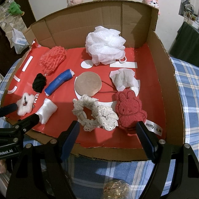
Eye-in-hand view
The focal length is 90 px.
I'm wondering how far the red bunny plush located at (x=129, y=110) is from pixel (x=62, y=91).
=> 14.2 cm
How much distance separates the camera from pixel (x=75, y=83)?
=> 18.9 cm
Range to the red bunny plush located at (x=129, y=110)?
=> 12.7 cm
Could you check which is nearer to the camera, pixel (x=30, y=65) or pixel (x=62, y=91)?
=> Pixel (x=62, y=91)
Check whether the distance from the camera to pixel (x=175, y=107) exceeds 5.4 cm. (yes/no)
=> Yes
